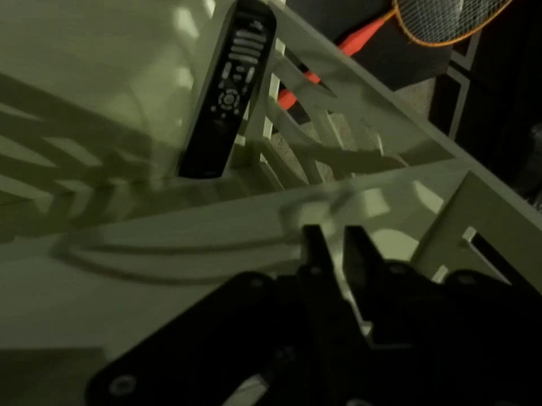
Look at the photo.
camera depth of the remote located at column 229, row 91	48.4 centimetres.
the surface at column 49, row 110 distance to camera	43.7 centimetres.
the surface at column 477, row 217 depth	26.0 centimetres.
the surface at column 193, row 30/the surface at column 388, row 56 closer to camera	The surface at column 193, row 30.
